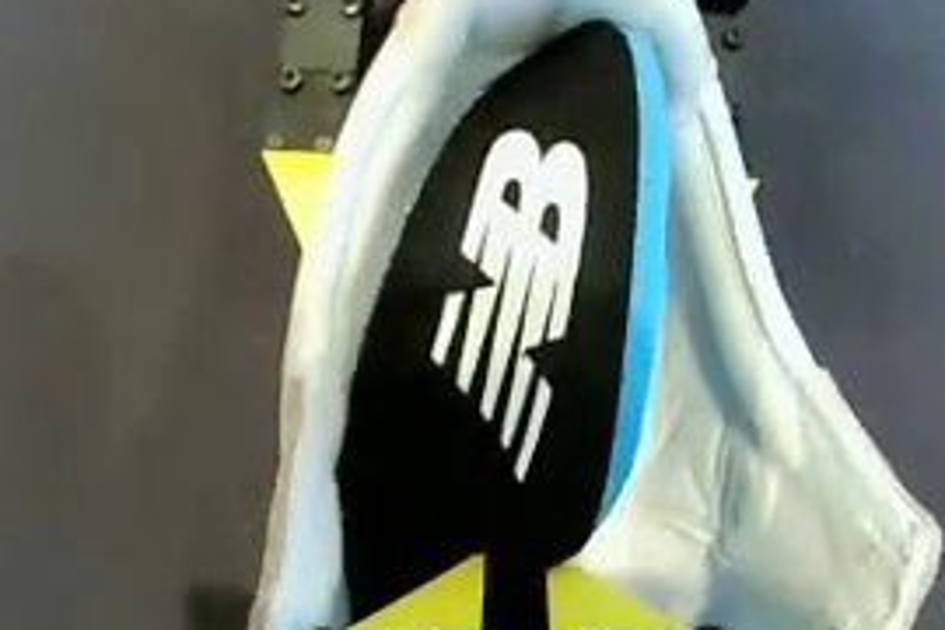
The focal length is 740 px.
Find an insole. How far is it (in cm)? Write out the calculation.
Location: (498, 397)
Edge pixels: (375, 303), (652, 346)
Span in the image = √((652 - 375)² + (346 - 303)²) = 280 px
Real span ≈ 4.4 cm
Depth = focal length · real span / span in the image = 740 · 4.4 / 280 = 11.6 cm
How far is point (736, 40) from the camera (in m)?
0.181
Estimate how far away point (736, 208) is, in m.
0.128
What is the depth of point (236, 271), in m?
0.203
